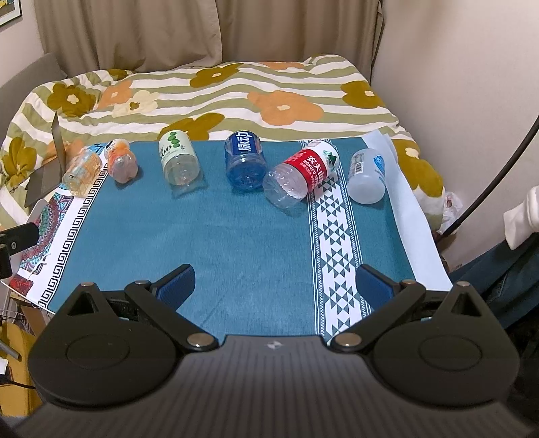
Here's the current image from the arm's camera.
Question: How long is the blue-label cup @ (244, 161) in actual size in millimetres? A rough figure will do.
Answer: 102

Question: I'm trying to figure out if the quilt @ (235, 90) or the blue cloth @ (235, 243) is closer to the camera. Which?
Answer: blue cloth

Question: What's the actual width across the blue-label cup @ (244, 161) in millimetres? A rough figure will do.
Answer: 60

